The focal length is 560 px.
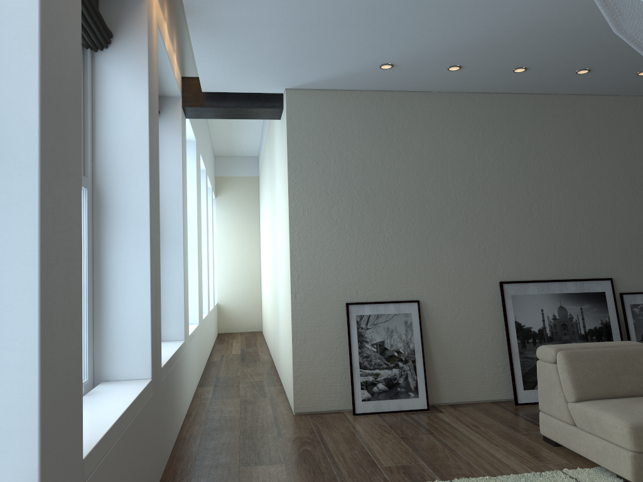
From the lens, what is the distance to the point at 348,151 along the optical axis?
5246 mm

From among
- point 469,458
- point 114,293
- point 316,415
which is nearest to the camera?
point 114,293

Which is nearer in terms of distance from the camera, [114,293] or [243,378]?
[114,293]

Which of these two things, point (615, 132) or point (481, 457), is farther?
point (615, 132)

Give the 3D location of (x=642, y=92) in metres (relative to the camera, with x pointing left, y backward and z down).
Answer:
(-3.24, -5.62, -1.50)

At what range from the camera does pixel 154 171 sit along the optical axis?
3526 mm

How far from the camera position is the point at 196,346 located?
6.52 meters

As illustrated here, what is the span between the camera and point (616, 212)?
560cm

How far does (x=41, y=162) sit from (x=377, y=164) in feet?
13.2

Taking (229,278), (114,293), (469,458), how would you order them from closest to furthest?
1. (114,293)
2. (469,458)
3. (229,278)

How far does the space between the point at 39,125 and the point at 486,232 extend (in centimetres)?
455

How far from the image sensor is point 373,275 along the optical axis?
5.21 metres

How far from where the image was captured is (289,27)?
3.92 metres

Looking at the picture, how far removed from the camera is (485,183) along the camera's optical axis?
17.8 feet

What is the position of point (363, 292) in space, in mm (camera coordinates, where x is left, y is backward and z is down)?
(-389, -5186, 482)

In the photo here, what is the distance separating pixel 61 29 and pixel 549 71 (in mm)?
4373

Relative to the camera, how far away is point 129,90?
335cm

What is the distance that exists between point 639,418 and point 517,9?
8.78 ft

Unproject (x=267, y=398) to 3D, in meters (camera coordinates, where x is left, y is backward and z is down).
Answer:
(0.56, -5.69, 1.61)

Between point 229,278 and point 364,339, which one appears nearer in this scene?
point 364,339

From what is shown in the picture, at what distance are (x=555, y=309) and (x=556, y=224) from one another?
0.83m

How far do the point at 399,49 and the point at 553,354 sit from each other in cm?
255

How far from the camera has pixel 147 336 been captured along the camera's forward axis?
3.28 metres
